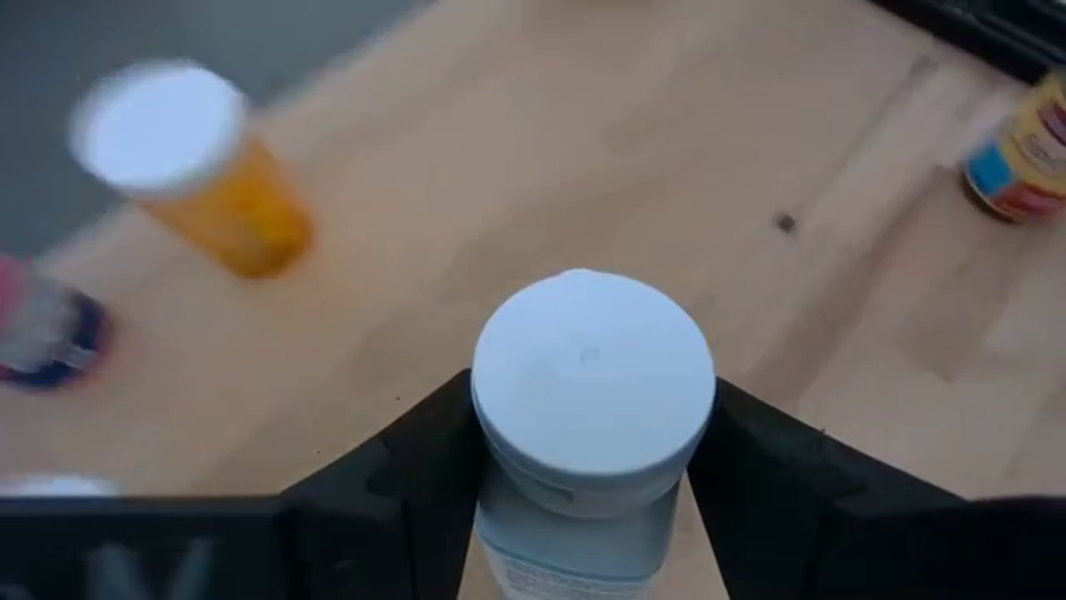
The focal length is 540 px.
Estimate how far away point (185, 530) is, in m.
0.034
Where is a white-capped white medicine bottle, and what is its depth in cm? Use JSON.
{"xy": [592, 409], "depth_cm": 8.2}
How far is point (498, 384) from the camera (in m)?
0.084
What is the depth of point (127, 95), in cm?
15.5
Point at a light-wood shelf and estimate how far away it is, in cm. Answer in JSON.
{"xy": [502, 185], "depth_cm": 22.3}
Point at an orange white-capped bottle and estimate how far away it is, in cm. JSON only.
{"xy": [194, 167], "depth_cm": 14.6}
